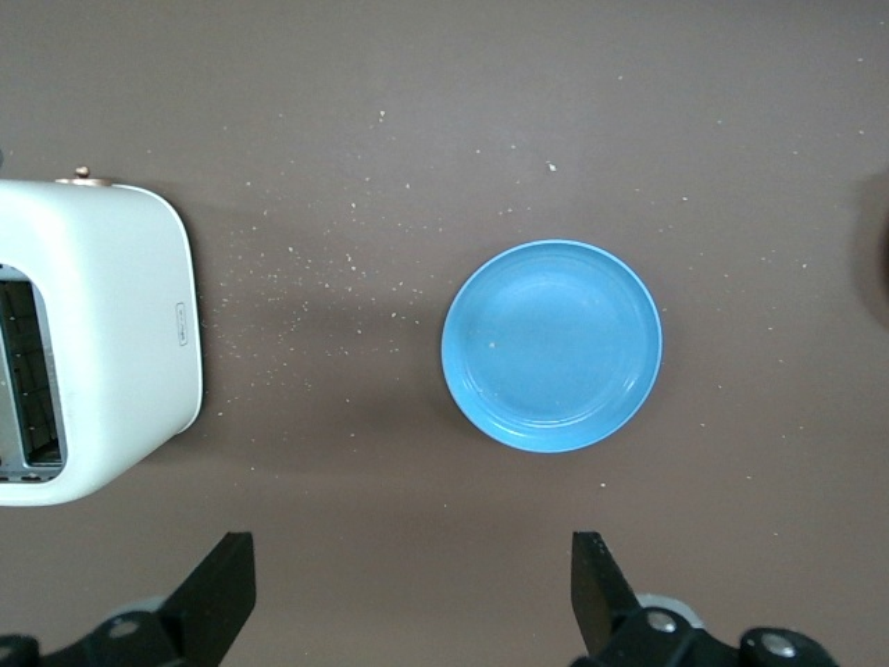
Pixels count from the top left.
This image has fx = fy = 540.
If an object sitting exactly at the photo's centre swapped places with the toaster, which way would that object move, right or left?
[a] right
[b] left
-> b
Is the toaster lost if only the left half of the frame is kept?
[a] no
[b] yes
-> a
